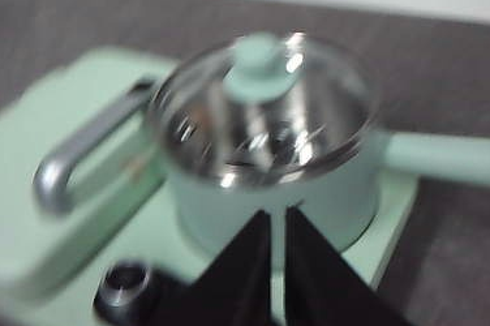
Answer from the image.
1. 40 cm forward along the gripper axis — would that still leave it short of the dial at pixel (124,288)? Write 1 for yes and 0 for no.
0
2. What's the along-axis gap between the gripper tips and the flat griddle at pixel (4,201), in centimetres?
26.1 cm in the pointing direction.
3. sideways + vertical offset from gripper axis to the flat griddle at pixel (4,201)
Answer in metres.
The gripper should go 0.194 m left and 0.157 m down.
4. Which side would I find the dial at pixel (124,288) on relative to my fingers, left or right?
That's left.
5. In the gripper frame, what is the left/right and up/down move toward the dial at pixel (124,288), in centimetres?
The in-plane displacement from the gripper axis to the dial at pixel (124,288) amounts to 9.4 cm left and 17.7 cm down.
